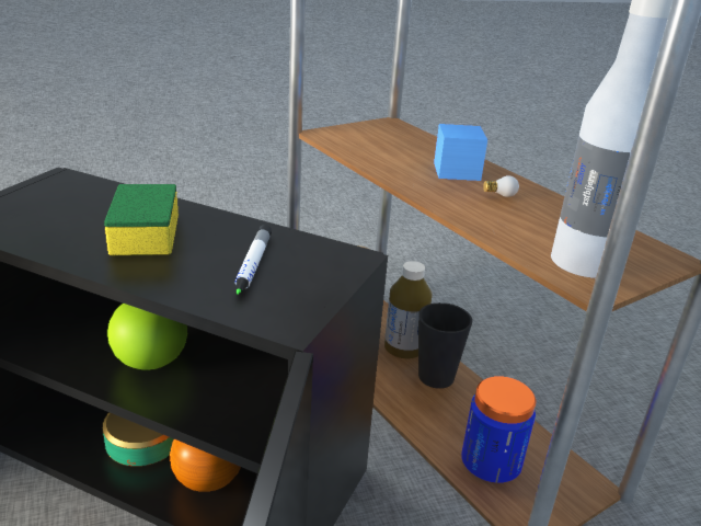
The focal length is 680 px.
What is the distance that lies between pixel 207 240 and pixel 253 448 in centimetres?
20.0

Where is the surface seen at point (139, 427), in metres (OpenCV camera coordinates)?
(-0.236, 0.184, 0.758)

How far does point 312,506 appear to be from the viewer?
0.632m

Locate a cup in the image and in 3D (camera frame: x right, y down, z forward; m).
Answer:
(441, 344), at (0.117, 0.105, 0.869)

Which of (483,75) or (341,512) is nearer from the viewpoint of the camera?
(341,512)

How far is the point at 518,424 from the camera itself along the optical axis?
0.731 m

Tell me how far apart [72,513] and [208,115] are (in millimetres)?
1365

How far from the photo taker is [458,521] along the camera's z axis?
0.732 m

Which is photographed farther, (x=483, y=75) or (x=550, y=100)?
(x=483, y=75)

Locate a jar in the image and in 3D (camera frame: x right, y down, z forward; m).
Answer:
[498,429], at (0.160, 0.179, 0.730)

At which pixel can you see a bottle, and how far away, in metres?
[406, 310], 0.928 metres

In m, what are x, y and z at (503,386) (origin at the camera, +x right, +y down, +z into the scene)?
(0.171, 0.138, 0.761)

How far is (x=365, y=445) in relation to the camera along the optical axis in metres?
0.753

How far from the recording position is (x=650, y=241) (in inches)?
26.02

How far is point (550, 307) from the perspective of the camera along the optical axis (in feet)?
3.683

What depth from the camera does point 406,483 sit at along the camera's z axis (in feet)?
2.536

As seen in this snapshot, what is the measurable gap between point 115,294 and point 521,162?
1.337m

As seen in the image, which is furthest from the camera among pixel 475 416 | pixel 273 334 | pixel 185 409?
pixel 475 416

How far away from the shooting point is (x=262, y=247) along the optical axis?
24.70 inches

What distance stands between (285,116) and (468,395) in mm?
1229
